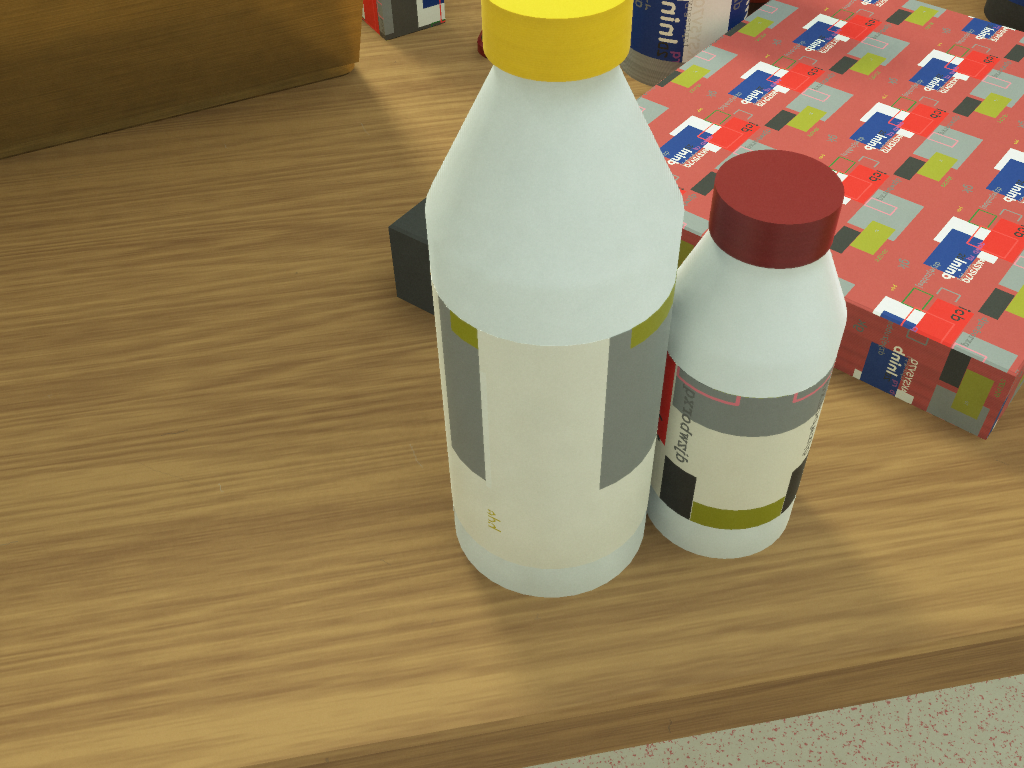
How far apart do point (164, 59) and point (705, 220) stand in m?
0.248

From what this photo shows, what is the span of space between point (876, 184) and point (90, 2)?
1.021 ft

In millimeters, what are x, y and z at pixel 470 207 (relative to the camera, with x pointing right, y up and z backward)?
(-9, 38, -221)

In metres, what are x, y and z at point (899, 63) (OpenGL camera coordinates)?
(0.170, 0.140, -0.454)

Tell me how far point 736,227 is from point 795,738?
3.402 ft

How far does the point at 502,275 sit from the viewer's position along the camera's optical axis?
0.725 feet

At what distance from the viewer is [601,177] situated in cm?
21.4

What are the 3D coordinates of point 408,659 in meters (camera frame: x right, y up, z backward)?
(-0.029, -0.078, -0.293)

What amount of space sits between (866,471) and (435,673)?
15.4 centimetres

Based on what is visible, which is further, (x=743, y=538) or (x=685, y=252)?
(x=685, y=252)

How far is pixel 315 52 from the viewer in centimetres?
49.1

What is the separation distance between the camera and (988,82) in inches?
17.40

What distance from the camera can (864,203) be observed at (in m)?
0.384

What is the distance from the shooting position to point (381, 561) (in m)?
0.316

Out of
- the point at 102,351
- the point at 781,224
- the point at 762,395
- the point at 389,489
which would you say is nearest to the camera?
the point at 781,224

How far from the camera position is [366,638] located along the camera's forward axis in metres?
0.298

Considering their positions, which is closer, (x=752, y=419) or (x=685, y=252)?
(x=752, y=419)

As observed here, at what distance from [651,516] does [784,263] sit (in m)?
0.109

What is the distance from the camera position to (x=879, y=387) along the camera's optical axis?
0.361m

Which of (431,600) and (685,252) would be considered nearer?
(431,600)

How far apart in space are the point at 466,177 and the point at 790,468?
0.130 metres

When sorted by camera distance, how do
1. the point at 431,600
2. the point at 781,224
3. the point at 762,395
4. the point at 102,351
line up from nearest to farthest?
1. the point at 781,224
2. the point at 762,395
3. the point at 431,600
4. the point at 102,351

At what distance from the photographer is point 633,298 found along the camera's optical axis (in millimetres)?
229
